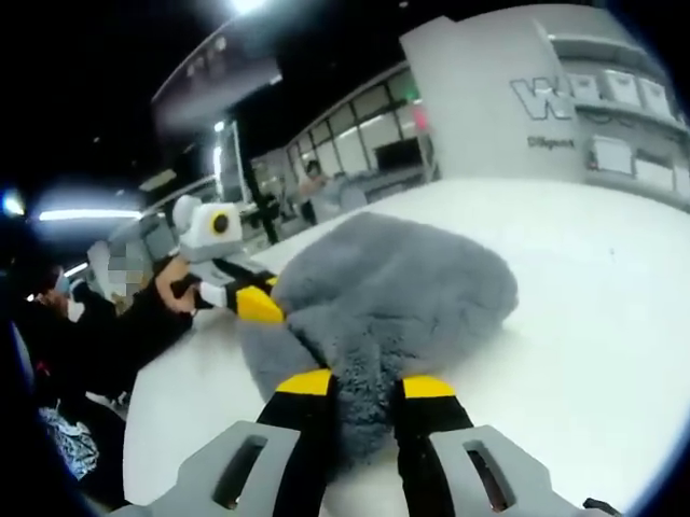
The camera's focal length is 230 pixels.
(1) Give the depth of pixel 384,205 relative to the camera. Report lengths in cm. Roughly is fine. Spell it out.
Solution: seventy-four centimetres
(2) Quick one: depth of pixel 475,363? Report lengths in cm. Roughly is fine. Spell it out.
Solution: fourteen centimetres
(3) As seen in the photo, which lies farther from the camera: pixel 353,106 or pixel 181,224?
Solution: pixel 353,106
